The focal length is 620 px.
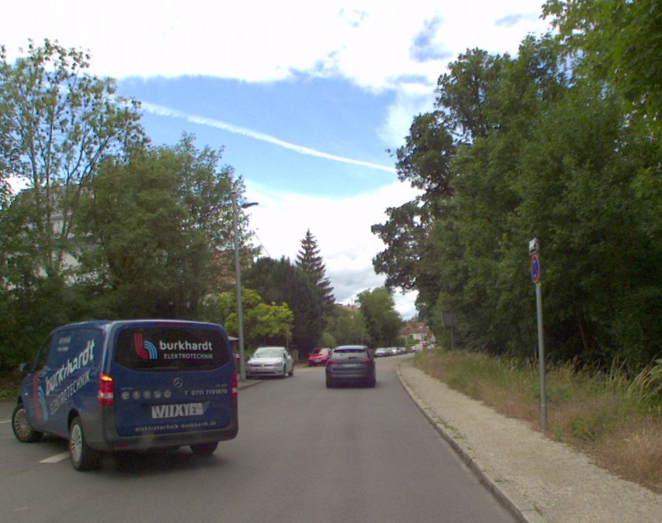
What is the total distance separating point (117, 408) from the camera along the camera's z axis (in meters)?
6.78

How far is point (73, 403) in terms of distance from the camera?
7.71m

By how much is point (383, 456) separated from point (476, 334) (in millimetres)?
27480

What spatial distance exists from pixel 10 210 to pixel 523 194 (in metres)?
13.2

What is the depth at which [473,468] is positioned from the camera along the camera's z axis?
6.82 meters

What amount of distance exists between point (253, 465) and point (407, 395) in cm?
1025

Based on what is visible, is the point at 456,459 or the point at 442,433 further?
the point at 442,433

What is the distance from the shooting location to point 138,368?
7.13 meters

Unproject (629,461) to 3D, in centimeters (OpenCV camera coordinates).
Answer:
(318, 210, 632)

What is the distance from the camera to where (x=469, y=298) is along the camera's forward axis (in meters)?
25.4

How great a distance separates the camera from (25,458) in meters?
8.56

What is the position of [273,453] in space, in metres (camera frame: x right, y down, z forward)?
(-0.80, 2.67, 8.41)

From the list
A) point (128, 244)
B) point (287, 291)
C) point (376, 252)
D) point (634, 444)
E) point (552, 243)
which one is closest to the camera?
point (634, 444)

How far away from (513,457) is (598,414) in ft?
5.79

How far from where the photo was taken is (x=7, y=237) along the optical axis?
1712cm

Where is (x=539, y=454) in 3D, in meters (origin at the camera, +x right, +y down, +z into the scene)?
(2.51, 2.30, 7.16)

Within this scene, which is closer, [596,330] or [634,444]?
[634,444]

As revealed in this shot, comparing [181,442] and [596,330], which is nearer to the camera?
[181,442]

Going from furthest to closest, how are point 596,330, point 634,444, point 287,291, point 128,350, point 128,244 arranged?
point 287,291 → point 128,244 → point 596,330 → point 128,350 → point 634,444

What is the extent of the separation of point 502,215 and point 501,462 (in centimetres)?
1150

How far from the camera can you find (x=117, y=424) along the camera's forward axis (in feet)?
22.3

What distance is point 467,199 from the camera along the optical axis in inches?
707

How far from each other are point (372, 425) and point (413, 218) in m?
59.6
